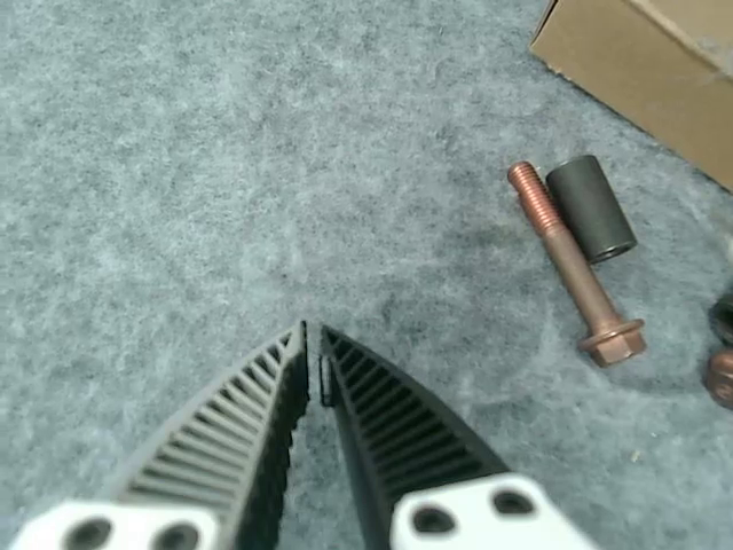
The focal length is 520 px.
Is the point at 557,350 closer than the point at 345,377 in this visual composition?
No

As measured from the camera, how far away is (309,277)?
17.1cm

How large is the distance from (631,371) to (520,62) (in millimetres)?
132

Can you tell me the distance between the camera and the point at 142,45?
0.204 metres

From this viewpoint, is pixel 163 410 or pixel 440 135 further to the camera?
pixel 440 135

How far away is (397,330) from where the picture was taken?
0.545ft

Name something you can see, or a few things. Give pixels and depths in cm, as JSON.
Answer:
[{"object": "long bolt", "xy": [572, 266], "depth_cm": 17.1}]

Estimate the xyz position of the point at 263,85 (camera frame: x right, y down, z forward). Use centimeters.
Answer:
(-3.9, -7.4, 19.9)

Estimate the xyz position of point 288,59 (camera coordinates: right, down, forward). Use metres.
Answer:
(-0.031, -0.087, 0.207)

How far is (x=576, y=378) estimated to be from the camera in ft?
0.542

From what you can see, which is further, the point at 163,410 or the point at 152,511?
the point at 163,410

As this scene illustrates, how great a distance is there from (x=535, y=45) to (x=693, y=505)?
173 mm

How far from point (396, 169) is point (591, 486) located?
0.396 feet

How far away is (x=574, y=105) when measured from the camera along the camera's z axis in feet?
0.688

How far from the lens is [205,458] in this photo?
0.088 metres

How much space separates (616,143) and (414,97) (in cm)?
8.2

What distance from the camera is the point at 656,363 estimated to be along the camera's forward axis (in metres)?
0.169

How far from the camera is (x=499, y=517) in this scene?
7.2cm
